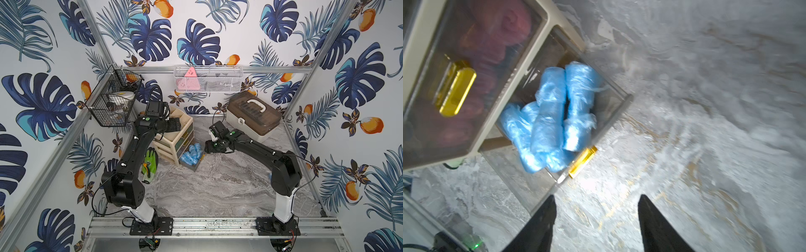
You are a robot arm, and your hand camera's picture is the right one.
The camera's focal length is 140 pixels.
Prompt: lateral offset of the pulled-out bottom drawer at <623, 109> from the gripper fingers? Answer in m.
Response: 0.034 m right

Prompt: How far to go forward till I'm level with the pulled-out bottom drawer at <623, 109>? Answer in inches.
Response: 5.1 in

